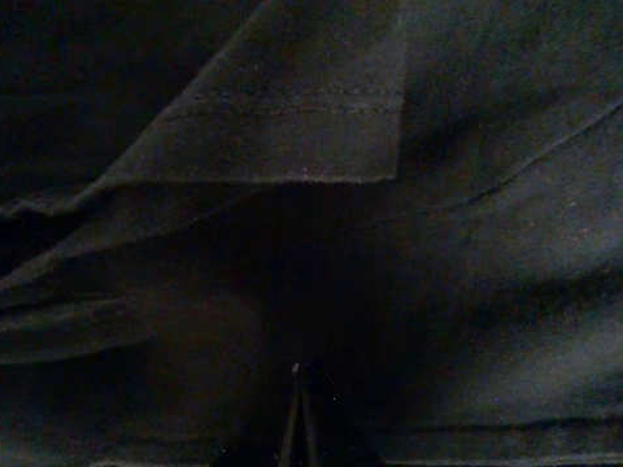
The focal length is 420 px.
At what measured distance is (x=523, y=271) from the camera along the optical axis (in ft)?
0.319

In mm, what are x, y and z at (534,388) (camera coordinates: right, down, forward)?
(51, 36, 98)

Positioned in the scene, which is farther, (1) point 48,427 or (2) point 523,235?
(1) point 48,427

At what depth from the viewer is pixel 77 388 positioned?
0.118 metres

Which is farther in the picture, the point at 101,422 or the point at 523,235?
the point at 101,422

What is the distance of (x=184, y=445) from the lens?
113 millimetres

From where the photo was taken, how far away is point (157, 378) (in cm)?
11.3

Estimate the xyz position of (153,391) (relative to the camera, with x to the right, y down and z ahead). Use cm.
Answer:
(-4.3, 4.3, 11.4)

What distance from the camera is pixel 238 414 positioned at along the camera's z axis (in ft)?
0.358

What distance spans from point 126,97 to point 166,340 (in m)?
0.066

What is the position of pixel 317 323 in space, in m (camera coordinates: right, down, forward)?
(0.001, 0.022, 0.105)

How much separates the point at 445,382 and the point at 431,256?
0.100ft

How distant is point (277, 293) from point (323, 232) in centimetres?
2.0

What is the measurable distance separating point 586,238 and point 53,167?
136 mm

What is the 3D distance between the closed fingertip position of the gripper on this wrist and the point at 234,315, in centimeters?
2.5

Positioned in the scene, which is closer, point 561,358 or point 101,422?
point 561,358

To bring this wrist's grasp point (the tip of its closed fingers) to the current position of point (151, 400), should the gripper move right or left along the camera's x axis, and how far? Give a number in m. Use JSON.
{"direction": "left", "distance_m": 0.041}

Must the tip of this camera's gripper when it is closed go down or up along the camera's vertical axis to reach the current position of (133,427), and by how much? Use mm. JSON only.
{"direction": "down", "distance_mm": 20}

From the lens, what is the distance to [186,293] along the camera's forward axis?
0.110 meters

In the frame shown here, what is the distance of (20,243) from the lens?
11.7cm

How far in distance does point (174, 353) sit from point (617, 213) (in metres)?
0.111

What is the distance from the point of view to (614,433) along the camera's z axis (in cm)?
9.6

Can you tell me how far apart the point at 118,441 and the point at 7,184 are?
8.0 centimetres

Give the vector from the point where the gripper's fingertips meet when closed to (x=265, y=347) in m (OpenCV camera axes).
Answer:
(-0.009, -0.006, 0.013)

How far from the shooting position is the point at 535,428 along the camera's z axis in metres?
0.099
